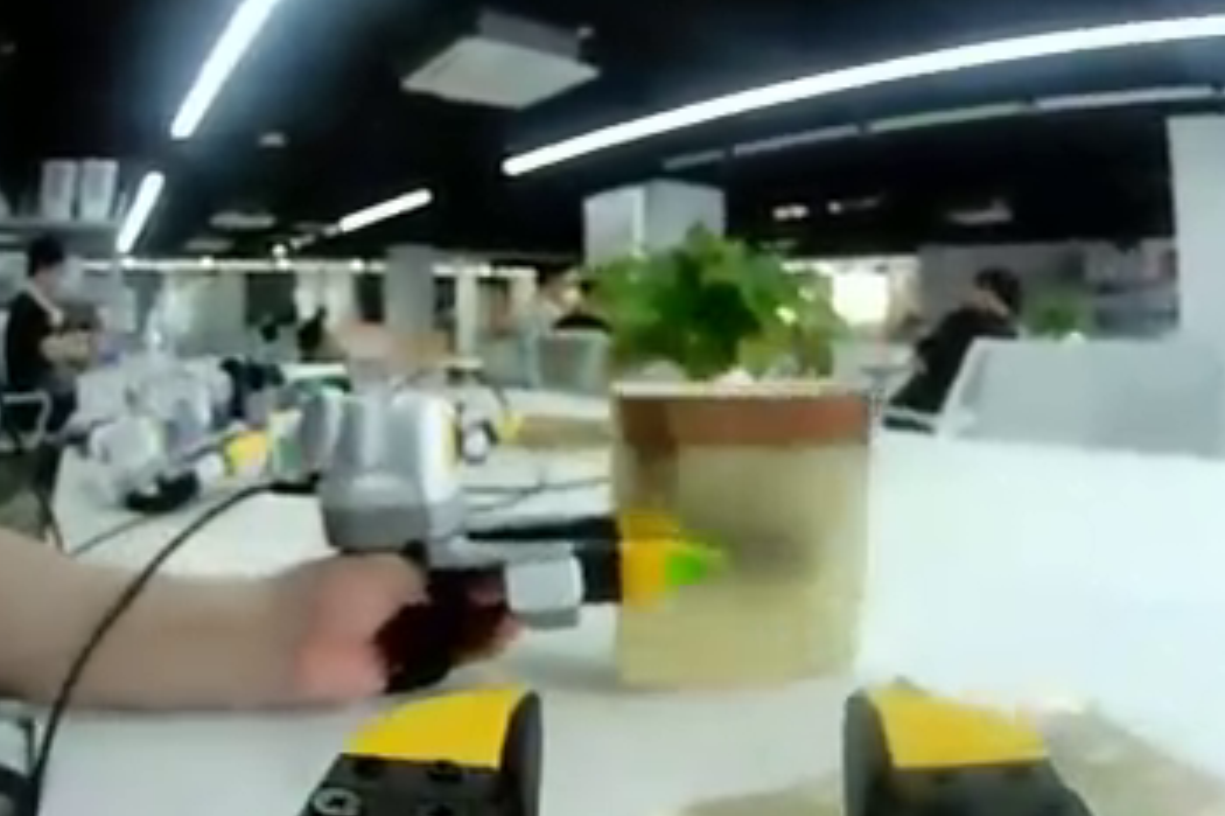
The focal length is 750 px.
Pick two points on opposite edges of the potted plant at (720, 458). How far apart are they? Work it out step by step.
Actual span ≈ 12.5 cm
Opposite edges: (613, 467), (868, 446)
Span in pixels = √((868 - 613)² + (467 - 446)²) = 256 px
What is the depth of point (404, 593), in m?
0.308
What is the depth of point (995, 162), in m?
5.006
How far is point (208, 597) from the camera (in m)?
0.285
